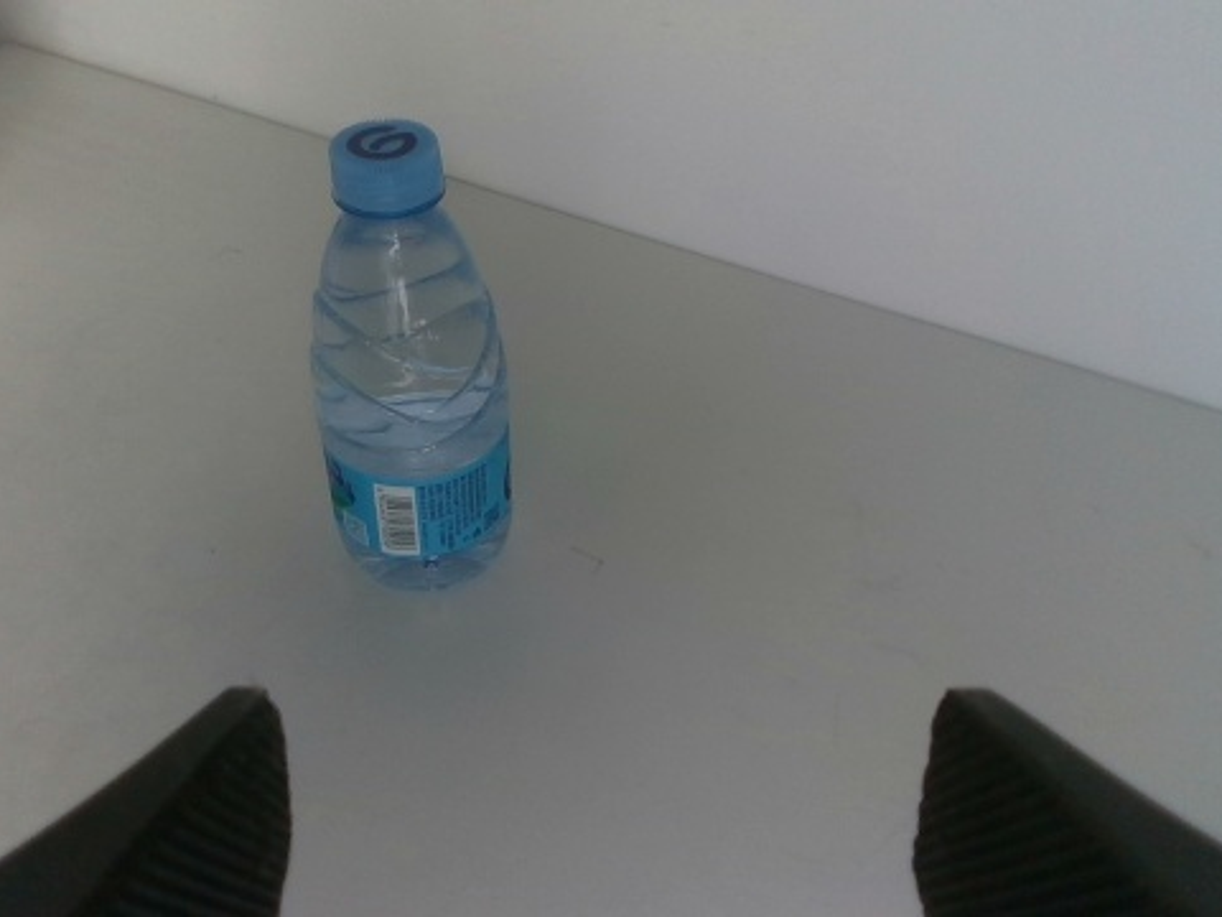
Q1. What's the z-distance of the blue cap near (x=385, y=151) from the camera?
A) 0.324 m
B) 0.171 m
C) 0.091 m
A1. A

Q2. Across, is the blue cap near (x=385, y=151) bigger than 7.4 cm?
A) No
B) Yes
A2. A

